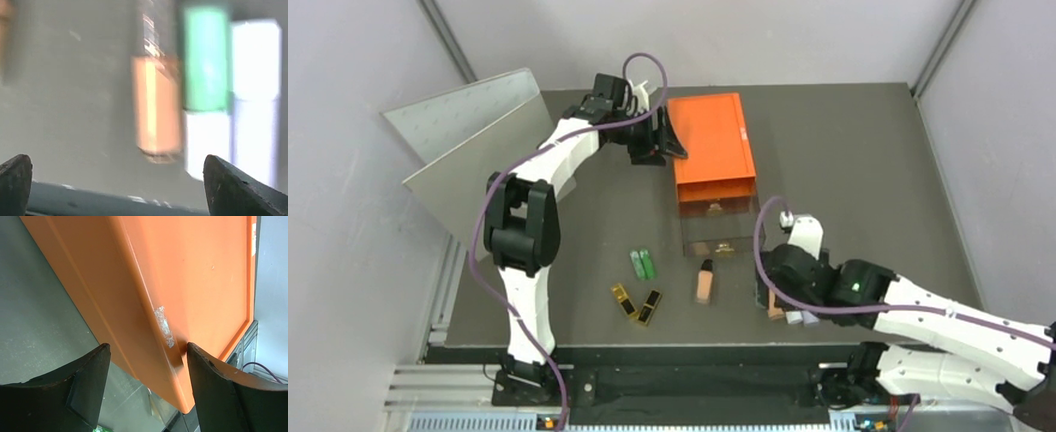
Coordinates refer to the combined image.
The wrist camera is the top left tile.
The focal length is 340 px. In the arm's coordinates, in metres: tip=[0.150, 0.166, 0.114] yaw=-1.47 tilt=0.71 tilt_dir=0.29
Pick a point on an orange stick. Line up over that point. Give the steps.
Orange stick: pixel (158, 105)
Where the gripper would land: (137, 125)
Gap right in the picture ≈ 0.015 m
Gap up in the picture ≈ 0.015 m
Picture right, in the arm's axes = (cos(yaw), sin(yaw)) = (cos(-1.47), sin(-1.47)) = (0.101, -0.995)
Picture up, in the arm's axes = (-sin(yaw), cos(yaw)) = (0.995, 0.101)
Move = gap right × picture right + gap up × picture up = 0.015 × (0.101, -0.995) + 0.015 × (0.995, 0.101) = (0.016, -0.013) m
Target = tip + move = (0.150, 0.166) + (0.016, -0.013) = (0.166, 0.153) m
Length of the move = √(0.016² + (-0.013)²) = 0.021 m
Lined up to begin with (within 0.02 m)? 0.021 ≥ 0.02, so no
